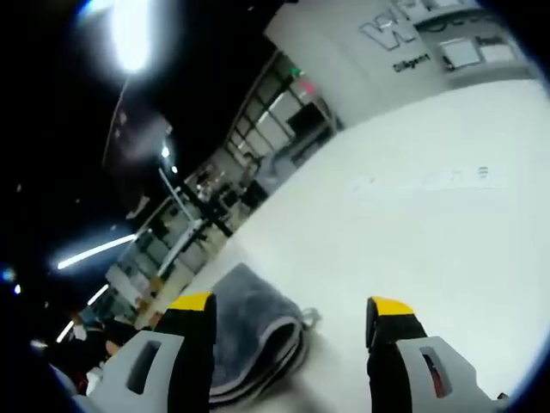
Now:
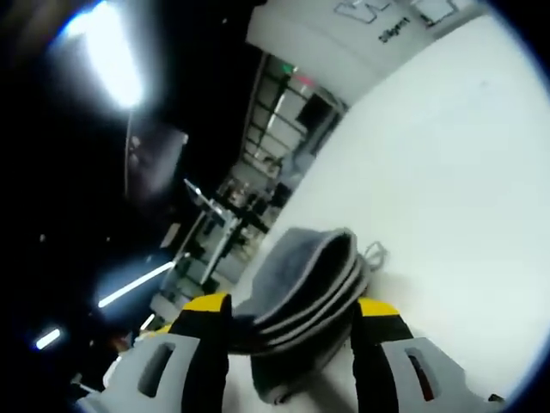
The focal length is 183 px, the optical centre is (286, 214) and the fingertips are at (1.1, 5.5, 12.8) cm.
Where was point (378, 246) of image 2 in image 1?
[313, 310]
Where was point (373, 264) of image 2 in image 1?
[307, 324]
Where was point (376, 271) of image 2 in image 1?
[309, 330]
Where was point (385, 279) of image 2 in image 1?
[317, 341]
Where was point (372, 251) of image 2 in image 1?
[308, 312]
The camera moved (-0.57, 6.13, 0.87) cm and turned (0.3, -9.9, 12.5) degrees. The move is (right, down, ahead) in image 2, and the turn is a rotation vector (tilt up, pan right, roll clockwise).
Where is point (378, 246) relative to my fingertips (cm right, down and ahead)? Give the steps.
Same point in image 1: (313, 310)
Lens distortion: too large to triangulate
Depth by eye ~ 16.3 cm
Right of the camera ~ 9.1 cm
Down from the camera ~ 3.1 cm
From the fingertips = (right, down, depth) - fingertips = (9.1, 3.1, 16.3) - (1.1, 5.5, 12.8) = (8.0, -2.4, 3.5) cm
If I closed now, would that point be between the fingertips? no
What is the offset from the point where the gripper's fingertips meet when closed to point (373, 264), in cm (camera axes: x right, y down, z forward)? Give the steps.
Same point in image 1: (307, 324)
Lens distortion: too large to triangulate
Depth by eye ~ 15.6 cm
Right of the camera ~ 8.2 cm
Down from the camera ~ 4.7 cm
From the fingertips = (right, down, depth) - fingertips = (8.2, 4.7, 15.6) - (1.1, 5.5, 12.8) = (7.1, -0.8, 2.8) cm
If I closed now, would that point be between the fingertips? no
